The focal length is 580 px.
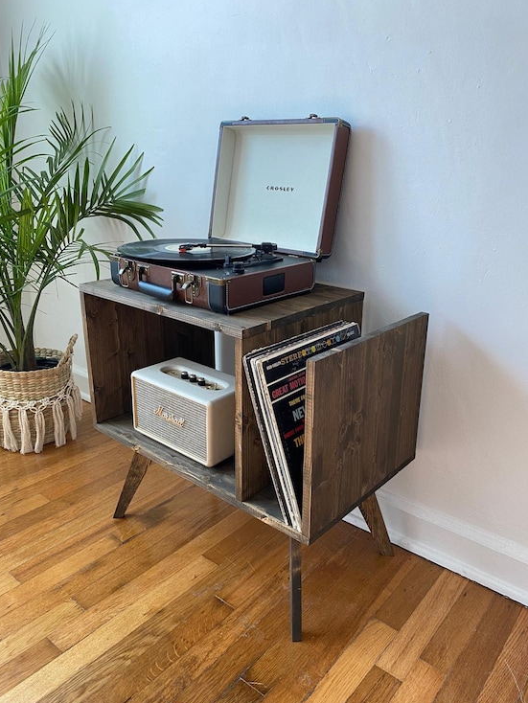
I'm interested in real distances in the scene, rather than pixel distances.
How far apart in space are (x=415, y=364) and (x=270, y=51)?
869mm

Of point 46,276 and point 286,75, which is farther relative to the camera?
point 46,276

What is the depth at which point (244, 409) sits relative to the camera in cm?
115

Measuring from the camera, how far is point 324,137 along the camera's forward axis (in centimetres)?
139

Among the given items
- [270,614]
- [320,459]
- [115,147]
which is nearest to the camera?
[320,459]

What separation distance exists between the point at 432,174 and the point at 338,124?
24 centimetres

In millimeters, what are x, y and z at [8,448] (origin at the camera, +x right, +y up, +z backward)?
(-891, -339, -2015)

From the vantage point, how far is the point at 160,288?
4.17 feet

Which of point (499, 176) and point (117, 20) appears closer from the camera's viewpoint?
point (499, 176)

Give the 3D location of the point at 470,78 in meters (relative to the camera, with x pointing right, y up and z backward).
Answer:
(0.42, 0.56, -1.17)

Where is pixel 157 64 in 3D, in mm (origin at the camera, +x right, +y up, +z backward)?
(-317, 856, -1725)

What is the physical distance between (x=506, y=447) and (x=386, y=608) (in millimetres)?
461

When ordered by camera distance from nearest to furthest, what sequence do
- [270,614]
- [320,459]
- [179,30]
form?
[320,459], [270,614], [179,30]

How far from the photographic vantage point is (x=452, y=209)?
4.13 ft

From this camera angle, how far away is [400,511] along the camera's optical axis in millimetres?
1524

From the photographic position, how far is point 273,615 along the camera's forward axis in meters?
1.31

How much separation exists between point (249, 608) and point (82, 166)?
1.61m

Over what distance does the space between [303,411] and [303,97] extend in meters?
0.80

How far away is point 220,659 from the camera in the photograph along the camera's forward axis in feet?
3.92

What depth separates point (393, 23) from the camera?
1244 millimetres

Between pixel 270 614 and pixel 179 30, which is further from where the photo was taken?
pixel 179 30

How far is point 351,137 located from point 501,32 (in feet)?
1.24

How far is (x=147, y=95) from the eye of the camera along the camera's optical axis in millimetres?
1788
